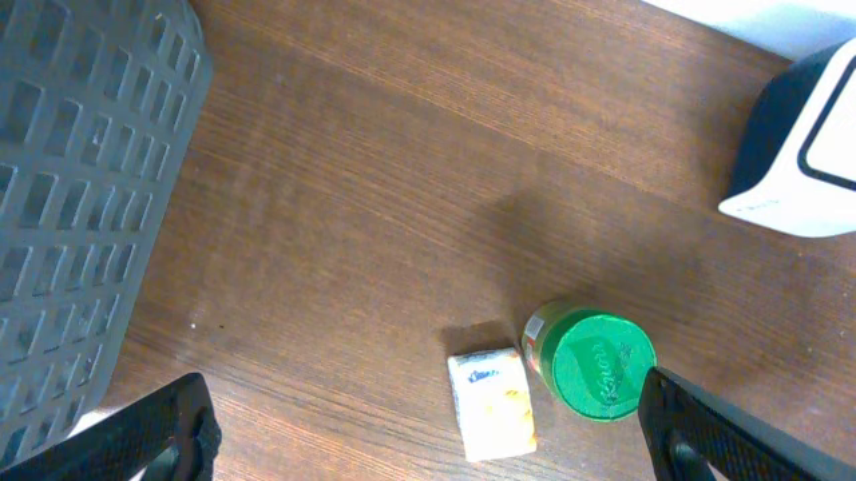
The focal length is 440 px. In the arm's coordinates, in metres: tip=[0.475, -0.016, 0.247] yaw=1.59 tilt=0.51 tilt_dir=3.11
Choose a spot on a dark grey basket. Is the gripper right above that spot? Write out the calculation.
Dark grey basket: at (104, 62)
Where the gripper would land: (418, 301)
Offset right in the picture ~ -0.161 m
Offset up in the picture ~ 0.130 m
Picture right, in the arm's axes = (cos(yaw), sin(yaw)) = (cos(1.59), sin(1.59)) = (-0.019, 1.000)
Picture up, in the arm's axes = (-sin(yaw), cos(yaw)) = (-1.000, -0.019)
Move = offset right * picture right + offset up * picture up = -0.161 * (-0.019, 1.000) + 0.130 * (-1.000, -0.019) = (-0.127, -0.163) m
Target = tip + move = (0.475, -0.016) + (-0.127, -0.163) = (0.348, -0.179) m
Length of the move = sqrt((-0.127)**2 + (-0.163)**2) = 0.207 m
Lined up (within 0.02 m)? 0.207 >= 0.02, so no
